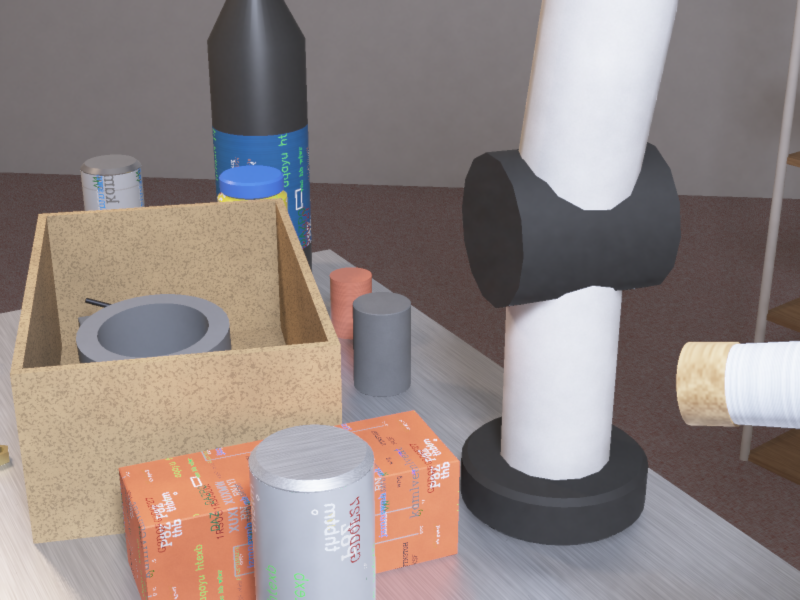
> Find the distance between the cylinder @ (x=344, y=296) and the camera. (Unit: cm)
about 104 cm
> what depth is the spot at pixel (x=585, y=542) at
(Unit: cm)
about 77 cm
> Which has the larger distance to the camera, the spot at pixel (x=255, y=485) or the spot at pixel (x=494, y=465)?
the spot at pixel (x=494, y=465)
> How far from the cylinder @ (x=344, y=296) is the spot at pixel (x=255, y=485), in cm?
about 43 cm
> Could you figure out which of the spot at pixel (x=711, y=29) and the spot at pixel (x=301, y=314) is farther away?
the spot at pixel (x=711, y=29)
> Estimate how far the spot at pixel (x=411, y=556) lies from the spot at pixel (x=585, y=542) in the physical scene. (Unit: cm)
about 11 cm
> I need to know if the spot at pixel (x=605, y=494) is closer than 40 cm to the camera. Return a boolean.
false
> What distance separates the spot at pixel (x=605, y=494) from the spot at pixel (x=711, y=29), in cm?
about 312 cm
